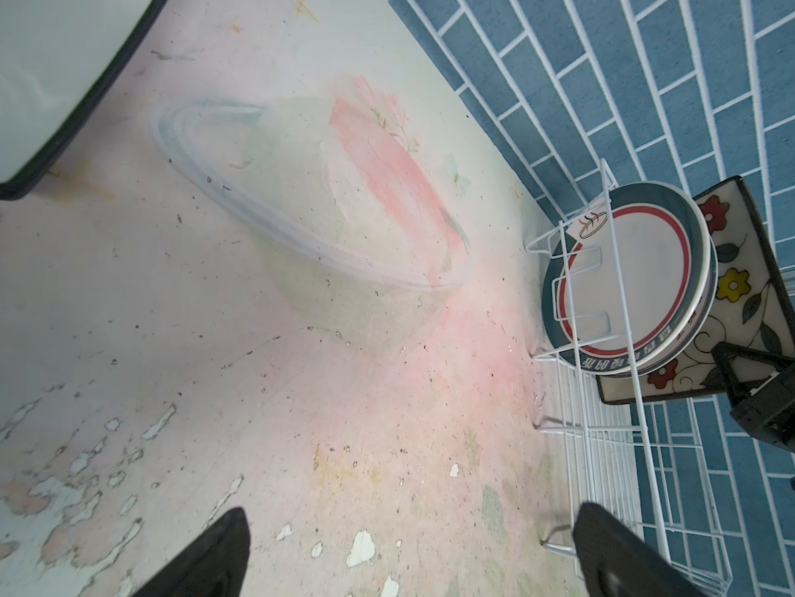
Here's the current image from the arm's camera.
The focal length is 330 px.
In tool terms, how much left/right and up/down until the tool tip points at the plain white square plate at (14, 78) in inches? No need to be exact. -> I'd say 6 in to the left and 4 in up.
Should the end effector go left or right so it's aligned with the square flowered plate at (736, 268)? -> I'd say right.
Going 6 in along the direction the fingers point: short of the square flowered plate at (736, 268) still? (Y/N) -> Y
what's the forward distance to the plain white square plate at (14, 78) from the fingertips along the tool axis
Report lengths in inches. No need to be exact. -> The plain white square plate at (14, 78): 4 in.
